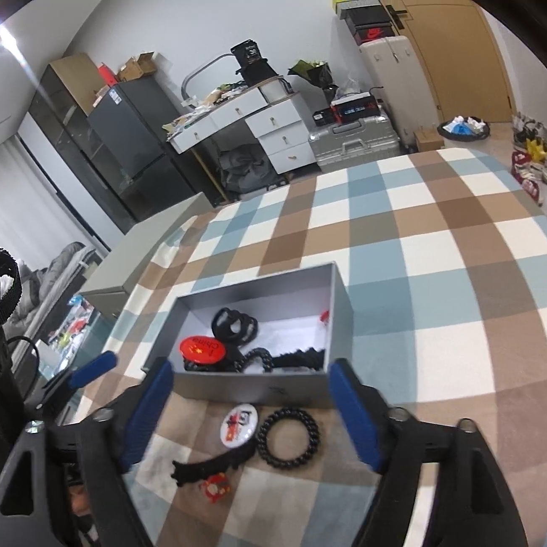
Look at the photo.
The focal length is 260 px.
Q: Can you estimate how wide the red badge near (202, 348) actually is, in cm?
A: Roughly 4 cm.
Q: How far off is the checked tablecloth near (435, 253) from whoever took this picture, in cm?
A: Around 22 cm.
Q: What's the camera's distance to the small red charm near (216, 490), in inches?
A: That's 6 in.
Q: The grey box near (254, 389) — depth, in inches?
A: Roughly 7 in.
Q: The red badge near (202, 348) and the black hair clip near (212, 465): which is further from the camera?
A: The red badge, by depth.
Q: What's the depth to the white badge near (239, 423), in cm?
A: Its depth is about 20 cm.
